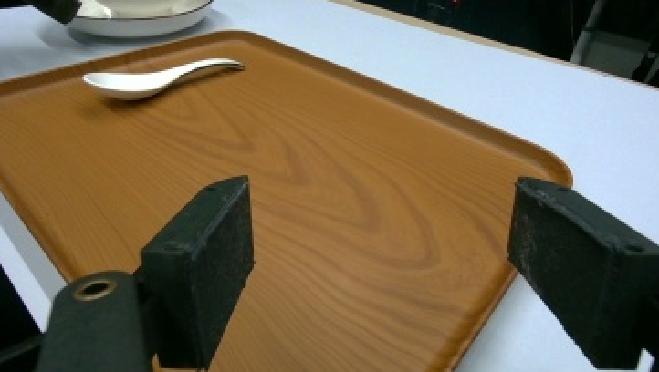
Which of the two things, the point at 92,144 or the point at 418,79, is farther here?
the point at 418,79

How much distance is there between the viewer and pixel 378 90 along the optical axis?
1.135 ft

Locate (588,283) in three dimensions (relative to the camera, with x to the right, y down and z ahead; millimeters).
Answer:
(48, 18, 72)

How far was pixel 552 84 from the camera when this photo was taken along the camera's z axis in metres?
0.391

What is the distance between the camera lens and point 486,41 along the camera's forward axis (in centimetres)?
53.2

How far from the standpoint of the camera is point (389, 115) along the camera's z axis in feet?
1.052

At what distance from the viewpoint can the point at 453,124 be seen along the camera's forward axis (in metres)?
0.308

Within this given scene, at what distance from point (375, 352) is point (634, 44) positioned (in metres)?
1.681

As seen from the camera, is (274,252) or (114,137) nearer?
(274,252)

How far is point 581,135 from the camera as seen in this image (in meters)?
0.314

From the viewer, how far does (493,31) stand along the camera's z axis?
160.5 centimetres

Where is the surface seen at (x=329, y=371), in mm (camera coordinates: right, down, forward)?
(0, 73, 158)

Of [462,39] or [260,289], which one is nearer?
[260,289]

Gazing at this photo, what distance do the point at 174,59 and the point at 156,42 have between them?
0.199 feet

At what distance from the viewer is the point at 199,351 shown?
0.234 ft

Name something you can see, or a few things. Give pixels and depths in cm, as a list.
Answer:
- tray (282,168): 25.9 cm

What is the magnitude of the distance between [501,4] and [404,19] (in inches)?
47.02

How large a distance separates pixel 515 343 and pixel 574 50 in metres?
1.693
